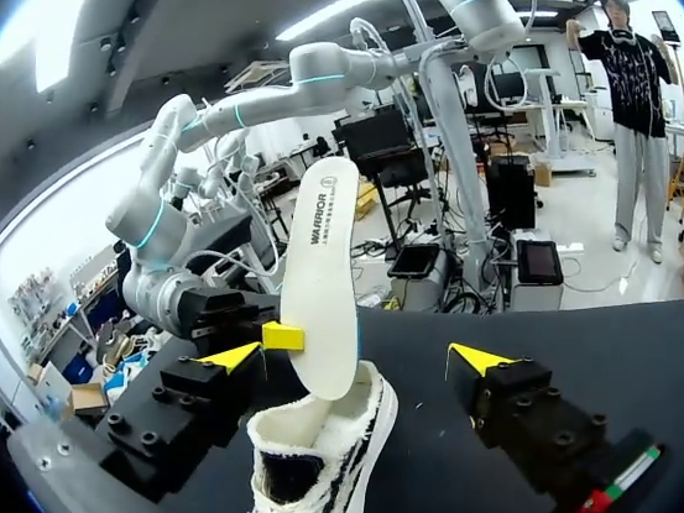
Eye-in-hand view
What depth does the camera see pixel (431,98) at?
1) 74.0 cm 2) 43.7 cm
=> 1
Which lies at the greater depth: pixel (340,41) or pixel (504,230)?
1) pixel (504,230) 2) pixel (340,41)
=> 2
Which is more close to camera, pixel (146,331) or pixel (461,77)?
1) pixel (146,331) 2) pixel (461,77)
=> 2
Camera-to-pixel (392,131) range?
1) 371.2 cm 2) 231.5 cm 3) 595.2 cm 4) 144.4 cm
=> 4
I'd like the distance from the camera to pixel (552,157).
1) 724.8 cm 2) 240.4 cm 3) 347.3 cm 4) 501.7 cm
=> 2
